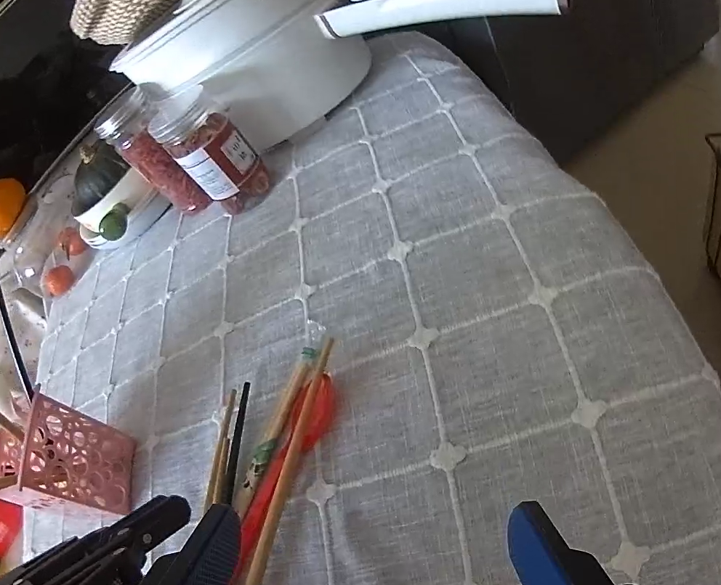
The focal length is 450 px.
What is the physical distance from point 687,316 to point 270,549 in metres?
0.540

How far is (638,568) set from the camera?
5.13 inches

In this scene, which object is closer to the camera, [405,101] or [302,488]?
[302,488]

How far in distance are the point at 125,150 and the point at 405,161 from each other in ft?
0.855

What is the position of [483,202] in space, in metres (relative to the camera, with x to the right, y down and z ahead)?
(0.079, -0.062, 0.283)

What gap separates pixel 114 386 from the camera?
14.10 inches

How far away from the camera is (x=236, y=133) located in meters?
0.359

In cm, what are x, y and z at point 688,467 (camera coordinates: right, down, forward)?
(14.3, 6.8, 14.5)

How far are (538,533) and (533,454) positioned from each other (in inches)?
4.19

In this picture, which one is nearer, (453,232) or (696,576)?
(696,576)

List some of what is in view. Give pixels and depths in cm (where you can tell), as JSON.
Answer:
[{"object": "long handle", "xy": [471, 0]}, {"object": "squash", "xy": [99, 173], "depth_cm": 43.6}]

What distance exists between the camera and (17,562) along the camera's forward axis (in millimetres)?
758

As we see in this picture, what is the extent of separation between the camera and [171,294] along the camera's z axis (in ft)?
1.268

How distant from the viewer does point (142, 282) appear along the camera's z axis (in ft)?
1.389

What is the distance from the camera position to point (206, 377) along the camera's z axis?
30.8 cm

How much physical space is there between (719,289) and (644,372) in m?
0.438

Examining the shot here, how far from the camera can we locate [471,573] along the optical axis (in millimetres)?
163

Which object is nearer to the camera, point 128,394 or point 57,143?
point 128,394
